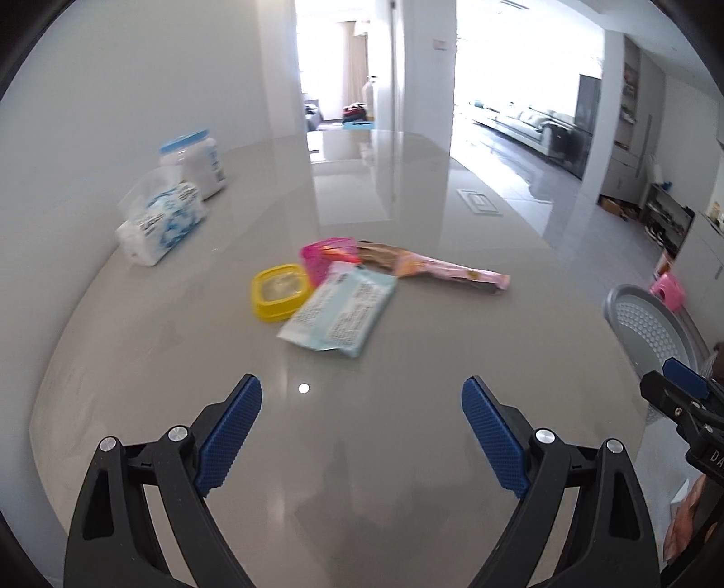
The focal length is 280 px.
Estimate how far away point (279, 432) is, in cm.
19.7
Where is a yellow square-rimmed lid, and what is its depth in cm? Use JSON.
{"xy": [280, 288], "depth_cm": 29.6}
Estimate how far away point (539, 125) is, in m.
3.382
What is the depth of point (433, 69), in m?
1.485
